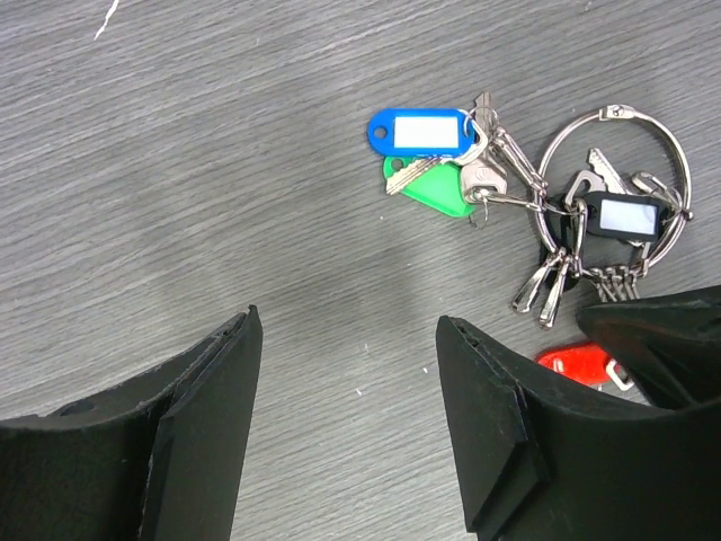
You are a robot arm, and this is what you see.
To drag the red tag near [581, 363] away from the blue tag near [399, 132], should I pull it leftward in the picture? No
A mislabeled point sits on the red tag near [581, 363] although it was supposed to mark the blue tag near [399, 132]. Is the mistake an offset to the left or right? Right
